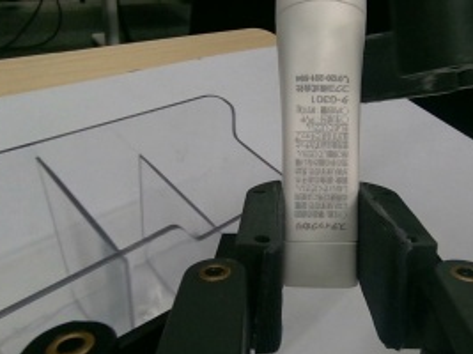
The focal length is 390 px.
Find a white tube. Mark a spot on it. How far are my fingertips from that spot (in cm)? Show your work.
Where the fingertips would meet: at (326, 219), depth ~ 11.2 cm
White tube: at (319, 23), depth ~ 8.3 cm
Ahead = object depth - fingertip depth = 8.3 - 11.2 = -2.9 cm
Right of the fingertips ~ -0.4 cm
Down from the fingertips ~ -4.3 cm
Distance = sqrt(ahead**2 + right**2 + down**2) = sqrt((-2.9)**2 + (-0.4)**2 + (-4.3)**2) = 5.2 cm
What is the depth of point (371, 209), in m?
0.085
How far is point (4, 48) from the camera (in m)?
1.433
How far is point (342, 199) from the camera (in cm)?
8.8
